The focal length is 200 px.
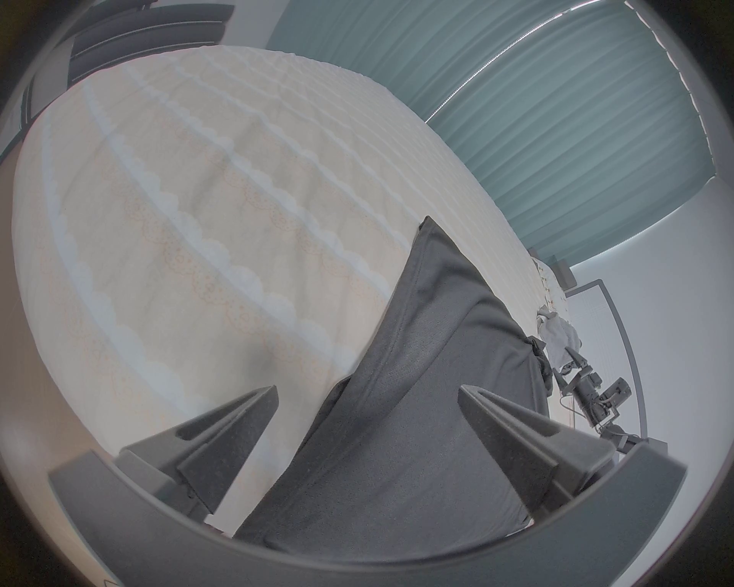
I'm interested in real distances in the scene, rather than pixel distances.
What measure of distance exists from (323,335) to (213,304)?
0.075m

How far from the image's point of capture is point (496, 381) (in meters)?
0.246

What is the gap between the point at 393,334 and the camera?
0.522 ft

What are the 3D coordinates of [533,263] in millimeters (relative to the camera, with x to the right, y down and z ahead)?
(1153, -207, 1108)

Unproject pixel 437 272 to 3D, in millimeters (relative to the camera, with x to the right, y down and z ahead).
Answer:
(88, -26, 235)

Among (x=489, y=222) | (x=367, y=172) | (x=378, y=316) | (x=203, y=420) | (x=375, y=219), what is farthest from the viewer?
(x=489, y=222)

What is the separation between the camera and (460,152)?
1.182 m

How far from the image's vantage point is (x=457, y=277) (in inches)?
10.42

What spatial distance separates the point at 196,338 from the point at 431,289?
214 millimetres

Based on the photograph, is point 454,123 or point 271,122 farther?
point 454,123

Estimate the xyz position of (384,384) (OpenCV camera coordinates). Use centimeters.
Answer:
(1.3, 6.7, 13.7)

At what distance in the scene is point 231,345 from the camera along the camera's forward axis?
100 millimetres

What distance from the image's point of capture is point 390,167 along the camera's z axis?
0.997 ft

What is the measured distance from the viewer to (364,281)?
17.5 cm

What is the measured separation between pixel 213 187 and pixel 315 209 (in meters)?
0.090

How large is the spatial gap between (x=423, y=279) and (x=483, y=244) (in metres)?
0.356

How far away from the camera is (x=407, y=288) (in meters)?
0.196

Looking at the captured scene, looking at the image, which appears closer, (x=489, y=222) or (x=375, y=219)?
(x=375, y=219)

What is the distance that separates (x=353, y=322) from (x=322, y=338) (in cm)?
2.9

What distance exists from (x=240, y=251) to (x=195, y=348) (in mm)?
70

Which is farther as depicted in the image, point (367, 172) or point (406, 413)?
point (367, 172)

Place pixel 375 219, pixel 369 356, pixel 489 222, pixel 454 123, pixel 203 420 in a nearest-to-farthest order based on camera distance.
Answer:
pixel 203 420 < pixel 369 356 < pixel 375 219 < pixel 489 222 < pixel 454 123

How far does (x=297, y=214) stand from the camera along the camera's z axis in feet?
0.523
